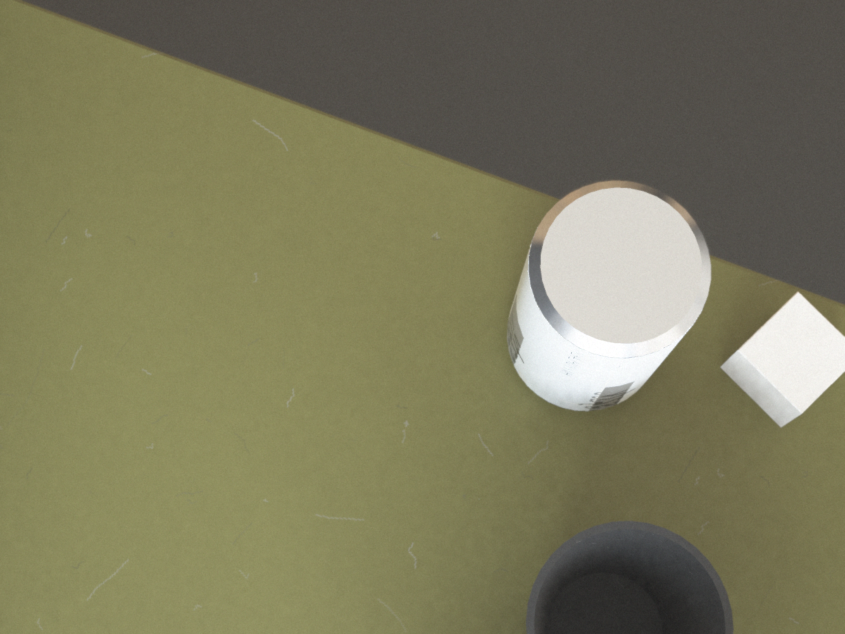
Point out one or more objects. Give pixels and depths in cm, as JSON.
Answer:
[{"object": "can", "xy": [605, 294], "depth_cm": 56.1}]

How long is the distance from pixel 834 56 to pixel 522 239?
0.887 m

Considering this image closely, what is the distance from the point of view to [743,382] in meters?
0.669

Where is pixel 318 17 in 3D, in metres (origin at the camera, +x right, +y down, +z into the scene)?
(-0.098, -0.281, 1.482)

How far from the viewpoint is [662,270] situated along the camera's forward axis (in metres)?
0.563

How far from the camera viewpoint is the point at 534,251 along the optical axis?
0.567 meters

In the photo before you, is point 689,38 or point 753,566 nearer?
point 753,566

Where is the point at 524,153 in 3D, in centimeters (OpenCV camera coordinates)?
(9.5, -15.1, 145.5)

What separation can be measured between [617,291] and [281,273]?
18.2 centimetres

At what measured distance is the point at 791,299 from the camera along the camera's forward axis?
2.133ft

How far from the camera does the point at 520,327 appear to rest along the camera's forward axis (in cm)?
62.1

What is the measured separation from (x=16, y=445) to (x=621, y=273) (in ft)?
0.900

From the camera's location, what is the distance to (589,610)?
652 millimetres

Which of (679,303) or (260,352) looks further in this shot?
(260,352)

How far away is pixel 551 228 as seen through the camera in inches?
22.29

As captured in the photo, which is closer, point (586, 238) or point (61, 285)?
point (586, 238)

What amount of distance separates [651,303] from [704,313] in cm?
13.2

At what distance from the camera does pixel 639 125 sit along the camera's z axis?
1463mm
